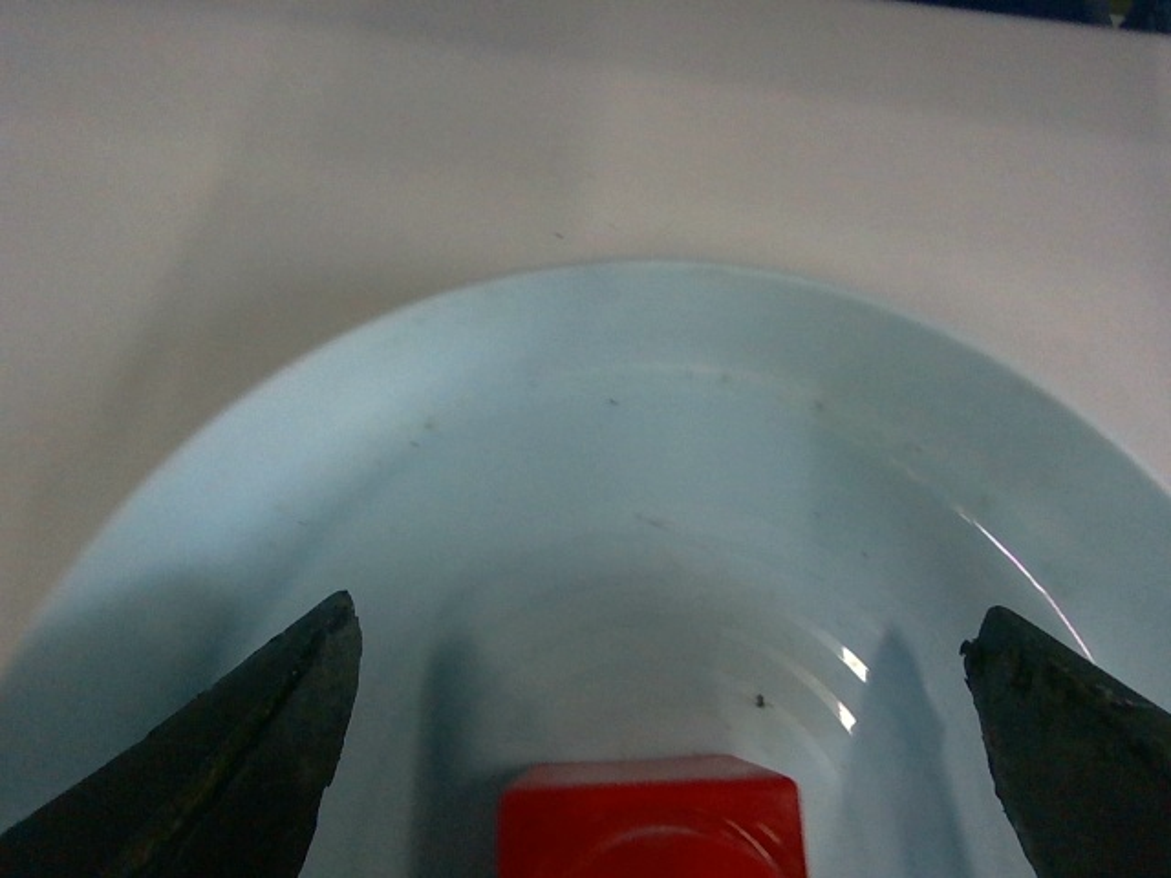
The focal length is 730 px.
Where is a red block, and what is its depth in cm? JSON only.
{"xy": [654, 820], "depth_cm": 8.4}
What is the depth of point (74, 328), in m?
0.14
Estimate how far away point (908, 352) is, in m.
0.12
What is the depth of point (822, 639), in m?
0.12
